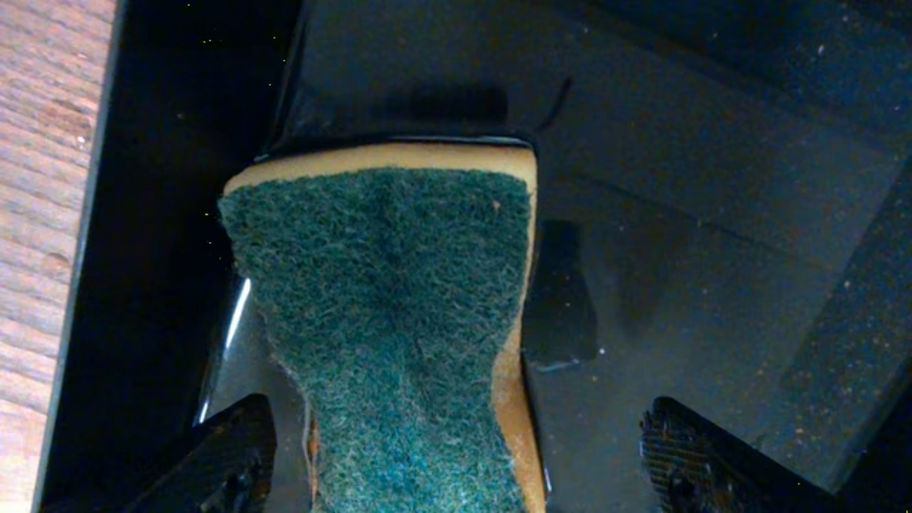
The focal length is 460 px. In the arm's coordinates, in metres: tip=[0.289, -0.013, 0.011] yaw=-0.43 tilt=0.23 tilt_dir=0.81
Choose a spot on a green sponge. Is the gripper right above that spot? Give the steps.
Green sponge: at (385, 328)
Going straight down, the gripper lands at: (454, 421)
Error right in the picture ≈ -0.014 m
Error up in the picture ≈ 0.022 m
Picture right, in the arm's axes = (cos(yaw), sin(yaw)) = (cos(-0.43), sin(-0.43)) = (0.909, -0.417)
Picture up, in the arm's axes = (-sin(yaw), cos(yaw)) = (0.417, 0.909)
Move = error right × picture right + error up × picture up = -0.014 × (0.909, -0.417) + 0.022 × (0.417, 0.909) = (-0.004, 0.026) m
Goal = tip + move = (0.289, -0.013) + (-0.004, 0.026) = (0.285, 0.013) m
Distance to move = √((-0.004)² + 0.026²) = 0.026 m
Lined up (within 0.02 m)? 0.026 ≥ 0.02, so no
